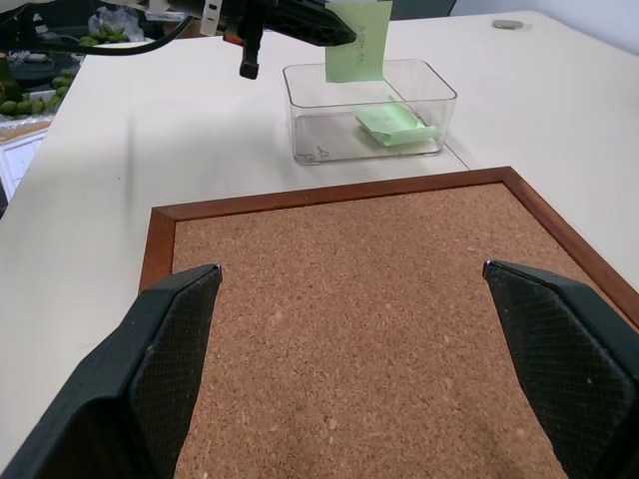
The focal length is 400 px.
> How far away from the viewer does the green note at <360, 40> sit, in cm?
33.2 cm
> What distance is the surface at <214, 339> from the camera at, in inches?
8.5 in
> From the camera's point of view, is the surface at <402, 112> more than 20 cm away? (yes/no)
yes
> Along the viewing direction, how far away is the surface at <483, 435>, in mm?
178 mm
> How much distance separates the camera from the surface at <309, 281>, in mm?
246 mm
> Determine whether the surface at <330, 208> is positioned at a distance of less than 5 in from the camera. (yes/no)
no
